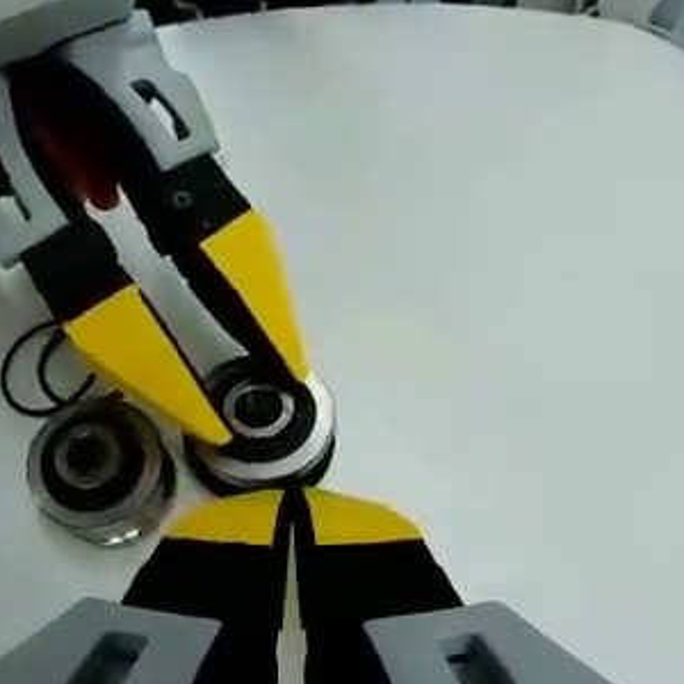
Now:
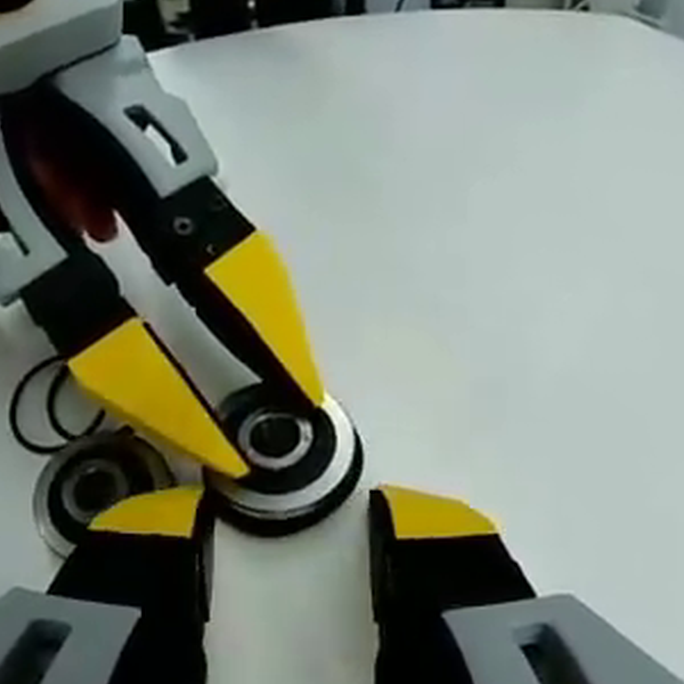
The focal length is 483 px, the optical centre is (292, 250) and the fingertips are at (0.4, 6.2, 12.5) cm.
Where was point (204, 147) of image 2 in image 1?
[206, 124]
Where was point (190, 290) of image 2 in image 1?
[184, 263]
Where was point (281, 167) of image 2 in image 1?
[281, 148]
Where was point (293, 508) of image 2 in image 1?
[272, 478]
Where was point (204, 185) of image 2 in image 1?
[204, 162]
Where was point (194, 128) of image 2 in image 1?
[198, 105]
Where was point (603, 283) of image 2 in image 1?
[591, 286]
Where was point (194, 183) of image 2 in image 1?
[195, 159]
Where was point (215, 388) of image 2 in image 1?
[204, 359]
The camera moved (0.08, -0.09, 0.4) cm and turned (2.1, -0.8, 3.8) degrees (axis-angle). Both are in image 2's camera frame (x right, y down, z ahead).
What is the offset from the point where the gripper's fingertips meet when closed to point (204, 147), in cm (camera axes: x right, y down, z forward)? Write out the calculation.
Same point in image 1: (206, 124)
Lens distortion: small
With the camera's turn undone = (206, 124) rotated by (-2.1, 0.8, -3.8) degrees = (206, 149)
Shift in x = 206 - 204 = 2 px, too small to triangulate
Depth by eye: about 13.6 cm
Right of the camera: about -2.6 cm
Down from the camera: about -3.0 cm
From the fingertips = (right, down, depth) - fingertips = (-2.6, -3.0, 13.6) - (0.4, 6.2, 12.5) = (-3.0, -9.2, 1.1) cm
If I closed now, would that point be between the fingertips? no
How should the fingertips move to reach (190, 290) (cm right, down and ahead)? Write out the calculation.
Same point in image 1: (184, 263)
Lens distortion: small
With the camera's turn undone = (184, 263) rotated by (-2.1, 0.8, -3.8) degrees = (193, 288)
Shift in x = 193 - 190 = 3 px, too small to triangulate
Depth by eye: about 13.2 cm
Right of the camera = (x - centre x) * depth / focal length = (190 - 292) * 13.2 / 483 = -2.8 cm
Down from the camera = (y - centre y) * depth / focal length = (290 - 250) * 13.2 / 483 = 1.1 cm
From the fingertips = (right, down, depth) - fingertips = (-2.8, 1.1, 13.2) - (0.4, 6.2, 12.5) = (-3.2, -5.1, 0.7) cm
If I closed now, would that point be between the fingertips? no
